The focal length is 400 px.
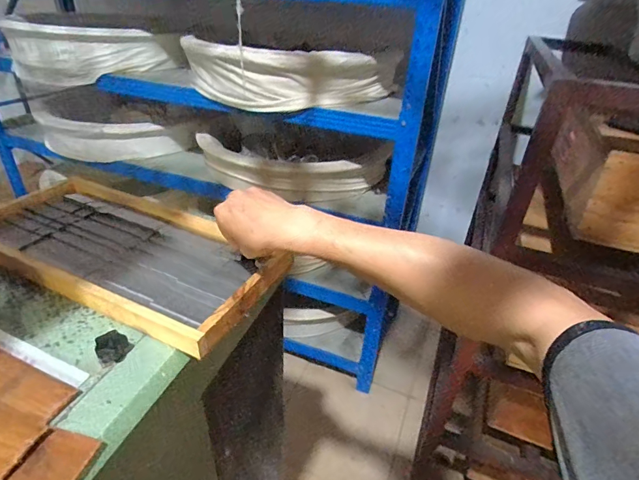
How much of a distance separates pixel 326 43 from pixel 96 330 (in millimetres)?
1534

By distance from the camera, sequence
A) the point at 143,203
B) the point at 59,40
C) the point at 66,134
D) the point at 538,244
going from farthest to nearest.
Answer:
the point at 66,134
the point at 59,40
the point at 538,244
the point at 143,203

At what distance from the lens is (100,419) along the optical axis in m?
0.359

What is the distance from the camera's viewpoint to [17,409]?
1.172ft

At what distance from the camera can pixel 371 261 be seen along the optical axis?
1.263 ft

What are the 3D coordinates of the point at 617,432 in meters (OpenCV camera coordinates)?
(0.179, 0.116, 0.242)

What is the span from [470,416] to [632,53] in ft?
4.175

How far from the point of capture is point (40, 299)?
490 millimetres

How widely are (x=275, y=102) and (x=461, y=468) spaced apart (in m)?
1.486

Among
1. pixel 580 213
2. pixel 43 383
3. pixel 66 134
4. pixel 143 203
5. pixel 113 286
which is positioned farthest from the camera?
pixel 66 134

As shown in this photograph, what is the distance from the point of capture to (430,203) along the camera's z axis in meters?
2.263

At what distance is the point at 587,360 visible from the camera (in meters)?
0.274

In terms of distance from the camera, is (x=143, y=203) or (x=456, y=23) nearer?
(x=143, y=203)

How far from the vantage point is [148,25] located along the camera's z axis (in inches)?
64.92

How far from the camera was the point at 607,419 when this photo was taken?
248 mm

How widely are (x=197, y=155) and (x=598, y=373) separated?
1808 millimetres

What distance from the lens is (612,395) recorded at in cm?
25.1

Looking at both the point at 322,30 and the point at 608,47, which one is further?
the point at 322,30

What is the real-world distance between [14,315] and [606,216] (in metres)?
1.017

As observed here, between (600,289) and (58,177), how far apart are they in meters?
2.399

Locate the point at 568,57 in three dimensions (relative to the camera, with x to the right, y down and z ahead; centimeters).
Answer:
(96.3, -70.3, 155.2)

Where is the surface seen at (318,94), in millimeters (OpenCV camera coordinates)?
(-3, -480, 1331)

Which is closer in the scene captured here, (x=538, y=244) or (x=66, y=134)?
(x=538, y=244)
